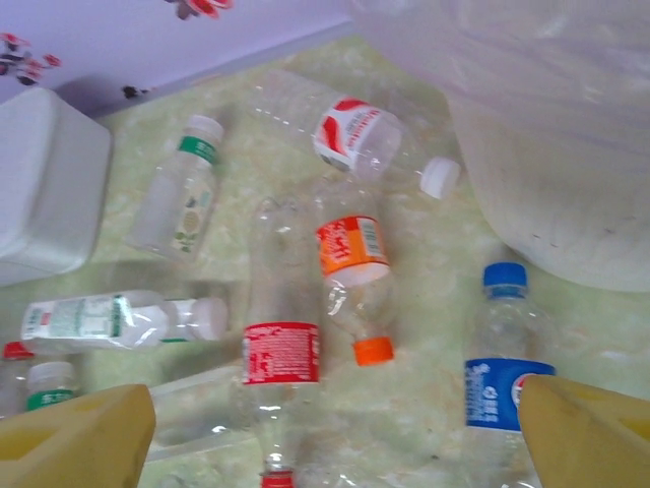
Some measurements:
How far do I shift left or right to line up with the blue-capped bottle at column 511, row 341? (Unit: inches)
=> It comes to 5.4 in to the right.
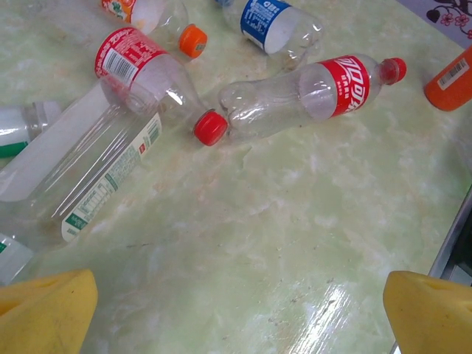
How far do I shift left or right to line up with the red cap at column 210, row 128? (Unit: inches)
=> It comes to 1.1 in to the left.
